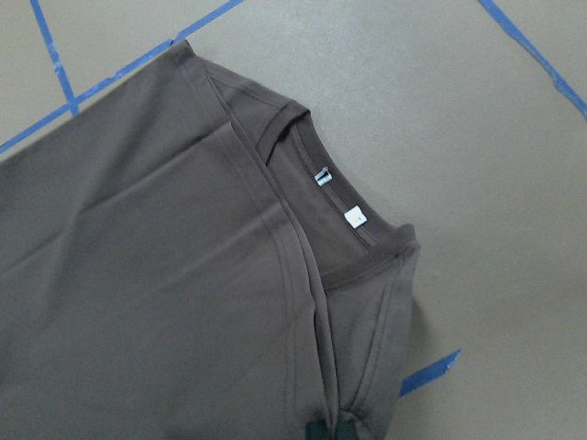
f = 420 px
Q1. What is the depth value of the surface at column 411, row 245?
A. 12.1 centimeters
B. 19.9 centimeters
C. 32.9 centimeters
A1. C

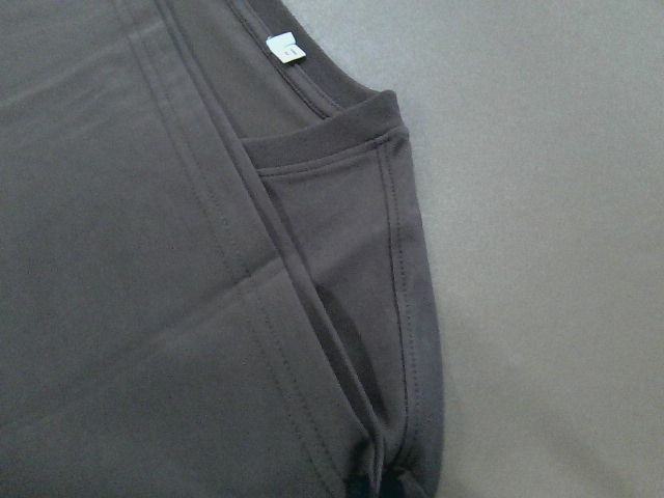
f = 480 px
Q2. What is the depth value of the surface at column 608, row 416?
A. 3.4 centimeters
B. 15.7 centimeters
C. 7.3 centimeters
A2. B

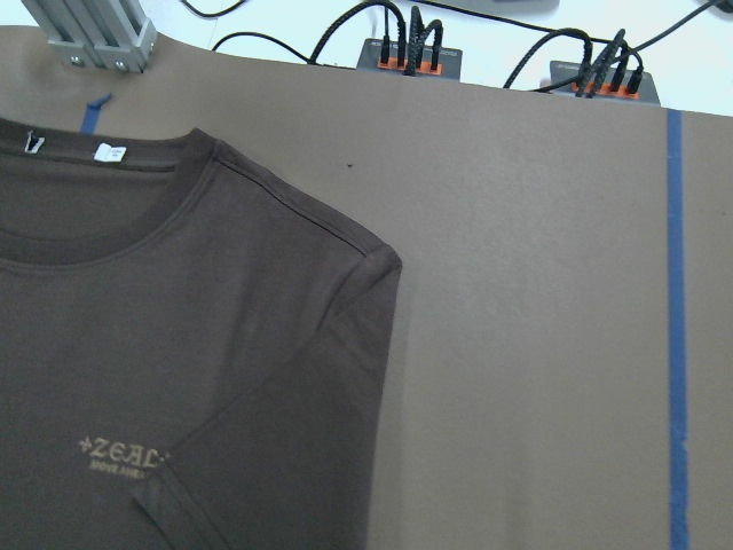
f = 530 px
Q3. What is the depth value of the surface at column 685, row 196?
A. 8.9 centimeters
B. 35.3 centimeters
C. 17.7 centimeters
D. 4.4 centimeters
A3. B

